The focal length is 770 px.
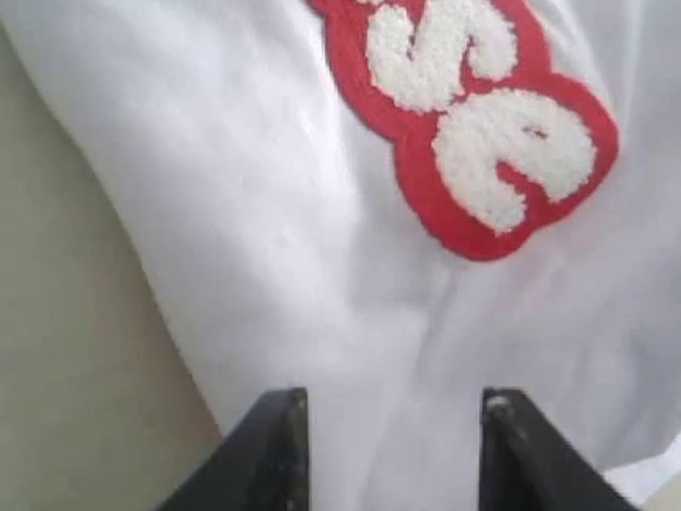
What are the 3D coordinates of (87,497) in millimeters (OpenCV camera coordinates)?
(-63, 61, 203)

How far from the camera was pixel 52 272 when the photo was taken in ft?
0.680

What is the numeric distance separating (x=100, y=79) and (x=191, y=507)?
0.131 metres

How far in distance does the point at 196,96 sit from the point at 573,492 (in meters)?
0.139

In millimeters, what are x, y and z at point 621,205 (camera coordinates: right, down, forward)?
(89, -16, 241)

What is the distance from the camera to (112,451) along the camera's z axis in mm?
207

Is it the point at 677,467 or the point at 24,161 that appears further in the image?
the point at 677,467

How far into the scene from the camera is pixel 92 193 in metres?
0.214

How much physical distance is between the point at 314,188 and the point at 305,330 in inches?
1.45

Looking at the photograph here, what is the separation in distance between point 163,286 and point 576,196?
4.85 inches

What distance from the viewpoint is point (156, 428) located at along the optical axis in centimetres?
21.2

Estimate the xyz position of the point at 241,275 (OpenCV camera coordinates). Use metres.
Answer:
(-0.024, 0.005, 0.188)

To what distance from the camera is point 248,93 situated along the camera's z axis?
19.8 centimetres

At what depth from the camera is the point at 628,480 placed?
0.267 metres

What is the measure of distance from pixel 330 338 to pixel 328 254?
0.021m

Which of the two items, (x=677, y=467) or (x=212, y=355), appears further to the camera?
(x=677, y=467)

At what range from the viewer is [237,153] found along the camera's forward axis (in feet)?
0.633

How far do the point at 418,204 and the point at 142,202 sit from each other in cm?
7.2

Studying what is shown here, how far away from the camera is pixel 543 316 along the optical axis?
22.1 centimetres

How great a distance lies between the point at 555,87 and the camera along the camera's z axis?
232mm

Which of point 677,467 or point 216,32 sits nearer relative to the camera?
point 216,32
